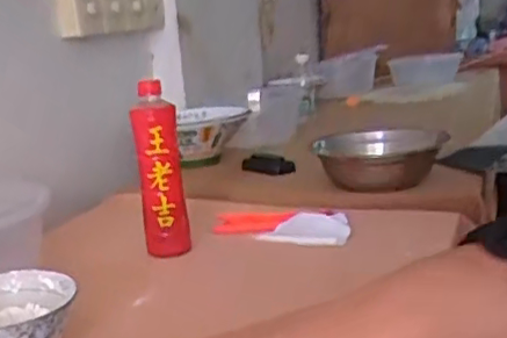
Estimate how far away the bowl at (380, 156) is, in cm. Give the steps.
Edges: (312, 145), (444, 144)
Real span ≈ 21.2 cm
Span in pixels = sqrt((444 - 312)^2 + (145 - 144)^2) = 132 px
Focal length ≈ 680 px
Distance from the camera = focal length * real span / span in pixels = 680 * 21.2 / 132 = 109.2 cm
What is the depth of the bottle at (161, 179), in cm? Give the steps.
Edges: (148, 79), (170, 257)
Real span ≈ 23.7 cm
Span in pixels = sqrt((170 - 148)^2 + (257 - 79)^2) = 179 px
Distance from the camera = focal length * real span / span in pixels = 680 * 23.7 / 179 = 90.0 cm
